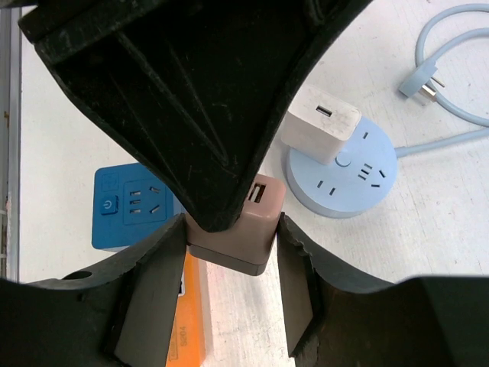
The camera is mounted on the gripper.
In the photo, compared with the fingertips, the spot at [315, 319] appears lower.
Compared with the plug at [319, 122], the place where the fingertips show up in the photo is lower.
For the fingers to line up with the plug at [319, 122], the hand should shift 0.063 m to the right.
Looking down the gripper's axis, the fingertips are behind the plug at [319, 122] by 0.102 m.
